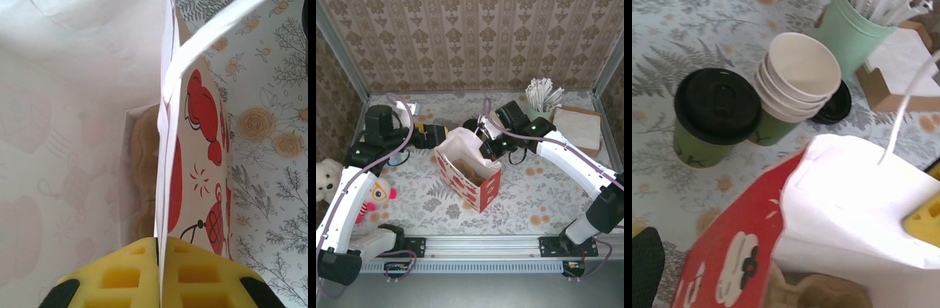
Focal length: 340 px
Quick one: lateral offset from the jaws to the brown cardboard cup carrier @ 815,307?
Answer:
0.3 inches left
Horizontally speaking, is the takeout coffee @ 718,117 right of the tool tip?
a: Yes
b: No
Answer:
b
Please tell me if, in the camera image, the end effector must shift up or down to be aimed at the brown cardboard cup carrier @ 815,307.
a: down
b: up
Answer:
a
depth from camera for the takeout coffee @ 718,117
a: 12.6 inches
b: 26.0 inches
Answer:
a
